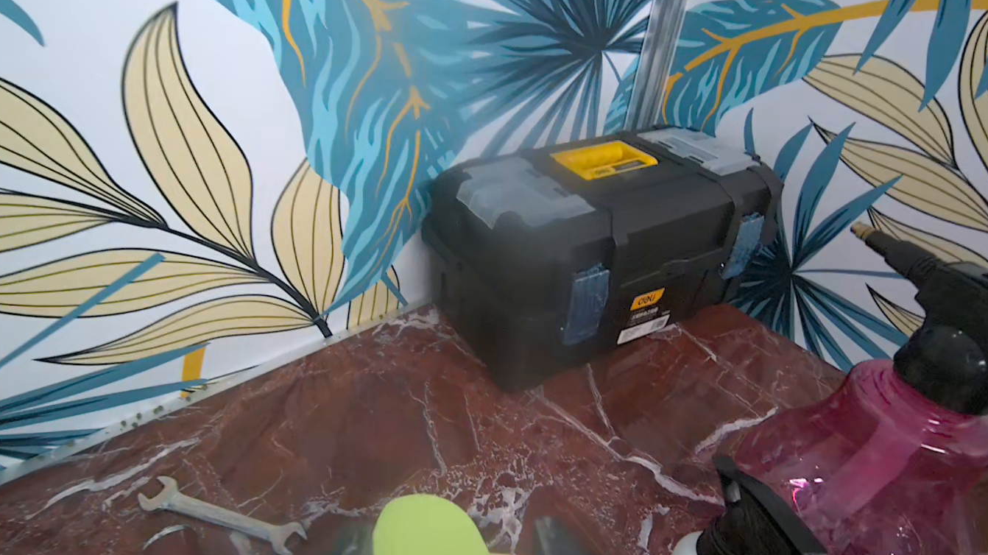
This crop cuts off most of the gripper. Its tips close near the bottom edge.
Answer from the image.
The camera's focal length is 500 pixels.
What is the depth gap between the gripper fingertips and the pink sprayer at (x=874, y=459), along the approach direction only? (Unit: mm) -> 173 millimeters ahead.
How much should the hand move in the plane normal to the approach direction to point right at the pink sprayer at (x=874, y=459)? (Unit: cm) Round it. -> The gripper should go 28 centimeters to the right and 17 centimeters down.
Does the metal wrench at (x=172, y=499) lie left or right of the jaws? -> It's left for the metal wrench at (x=172, y=499).
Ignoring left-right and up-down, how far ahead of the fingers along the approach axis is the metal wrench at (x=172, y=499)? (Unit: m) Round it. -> It's 0.22 meters.
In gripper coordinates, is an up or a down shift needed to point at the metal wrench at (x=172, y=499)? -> It's down in the gripper's frame.
